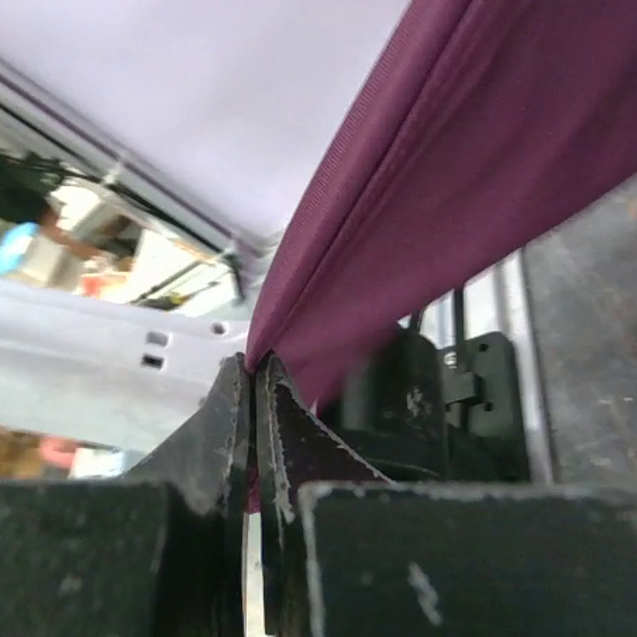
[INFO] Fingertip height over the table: 23.1 cm.
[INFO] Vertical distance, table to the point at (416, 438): 12.0 cm.
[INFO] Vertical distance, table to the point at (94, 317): 23.4 cm.
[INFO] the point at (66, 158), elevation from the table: 21.6 cm.
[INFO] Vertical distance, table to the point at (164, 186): 13.1 cm.
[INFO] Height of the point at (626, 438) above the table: 0.0 cm.
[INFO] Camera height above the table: 31.6 cm.
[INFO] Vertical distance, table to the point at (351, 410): 14.3 cm.
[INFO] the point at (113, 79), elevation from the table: 22.4 cm.
